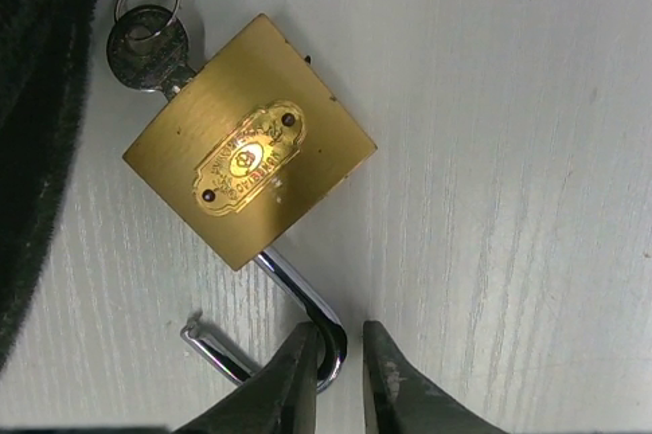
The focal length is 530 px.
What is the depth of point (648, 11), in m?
0.123
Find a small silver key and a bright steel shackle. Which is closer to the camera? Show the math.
Small silver key: at (140, 51), depth ≈ 12.1 cm
Bright steel shackle: at (297, 286), depth ≈ 14.3 cm
Comparison: 12.1 < 14.3
Closer: small silver key
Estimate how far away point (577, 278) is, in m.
0.143
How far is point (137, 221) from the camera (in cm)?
14.1
